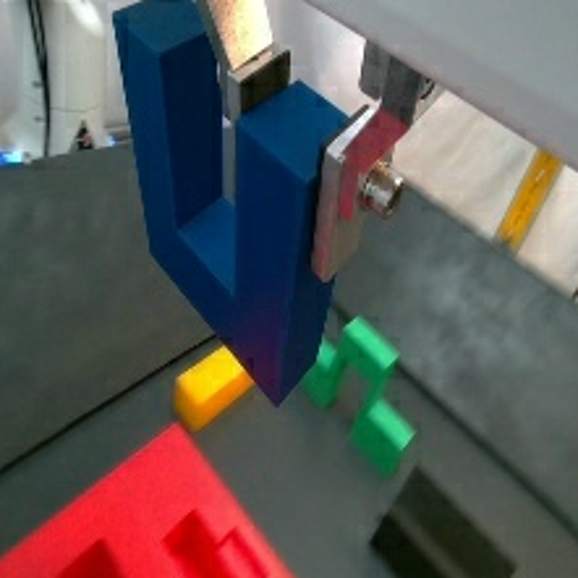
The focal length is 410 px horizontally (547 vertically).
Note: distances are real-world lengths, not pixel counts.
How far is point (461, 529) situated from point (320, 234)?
0.415 meters

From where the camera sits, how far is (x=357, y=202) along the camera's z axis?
118mm

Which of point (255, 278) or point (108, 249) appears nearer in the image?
point (255, 278)

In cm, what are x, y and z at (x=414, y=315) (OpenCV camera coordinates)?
(19.3, 3.1, 64.2)

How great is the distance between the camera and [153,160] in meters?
0.176

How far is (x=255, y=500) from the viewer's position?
0.422 m

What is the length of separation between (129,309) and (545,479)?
21.68 inches

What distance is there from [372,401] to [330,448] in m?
0.068

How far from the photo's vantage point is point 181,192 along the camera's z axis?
0.180 meters

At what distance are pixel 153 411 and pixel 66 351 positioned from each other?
10.4cm

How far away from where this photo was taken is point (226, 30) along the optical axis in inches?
4.75

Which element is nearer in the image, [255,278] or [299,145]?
[299,145]

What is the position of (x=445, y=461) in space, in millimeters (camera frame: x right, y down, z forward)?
(204, 169, 539)

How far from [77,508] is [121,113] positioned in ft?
2.389

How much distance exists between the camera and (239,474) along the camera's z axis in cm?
43.6

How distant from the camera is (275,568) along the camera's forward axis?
1.079ft

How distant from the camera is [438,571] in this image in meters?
0.382

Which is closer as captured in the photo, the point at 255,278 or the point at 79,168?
the point at 255,278

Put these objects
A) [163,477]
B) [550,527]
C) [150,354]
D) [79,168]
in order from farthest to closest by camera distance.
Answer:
[550,527], [150,354], [79,168], [163,477]

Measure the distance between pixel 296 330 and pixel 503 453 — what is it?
520 millimetres

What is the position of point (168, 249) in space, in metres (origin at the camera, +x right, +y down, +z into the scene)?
(-0.060, -0.015, 0.201)

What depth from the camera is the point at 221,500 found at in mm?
351

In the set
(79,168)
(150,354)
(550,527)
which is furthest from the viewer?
(550,527)
